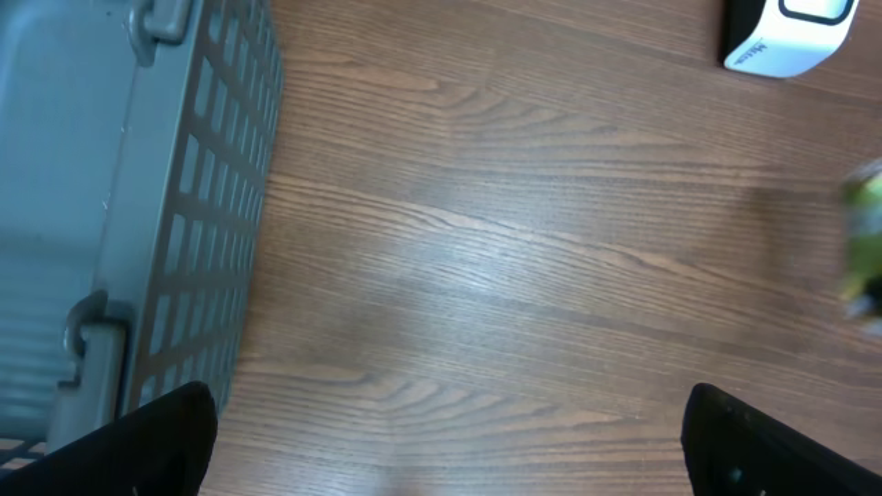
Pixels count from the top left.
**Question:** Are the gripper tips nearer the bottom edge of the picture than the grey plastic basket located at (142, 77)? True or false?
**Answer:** True.

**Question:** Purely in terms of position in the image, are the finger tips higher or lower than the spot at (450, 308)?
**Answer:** In the image, the finger tips appear lower than the spot at (450, 308).

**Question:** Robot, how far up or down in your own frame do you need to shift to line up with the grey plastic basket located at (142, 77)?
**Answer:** I'd say 2.2 inches up.

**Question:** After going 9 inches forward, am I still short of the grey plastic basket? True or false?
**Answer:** false

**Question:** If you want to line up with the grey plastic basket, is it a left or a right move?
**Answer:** Confirmed: left.

